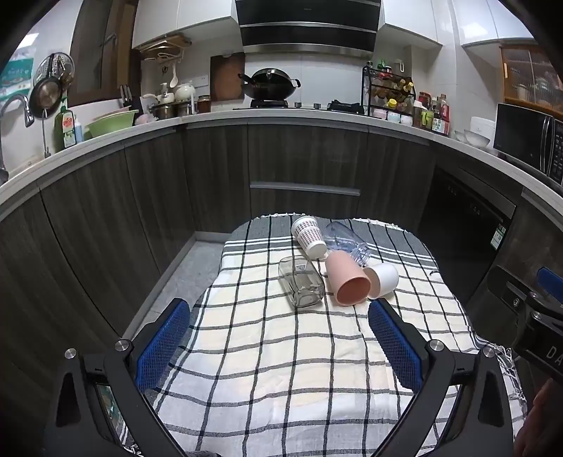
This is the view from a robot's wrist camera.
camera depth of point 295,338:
34 centimeters
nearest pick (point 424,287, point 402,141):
point 424,287
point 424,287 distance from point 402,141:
82 centimeters
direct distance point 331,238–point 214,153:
86 centimeters
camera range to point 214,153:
107 centimeters
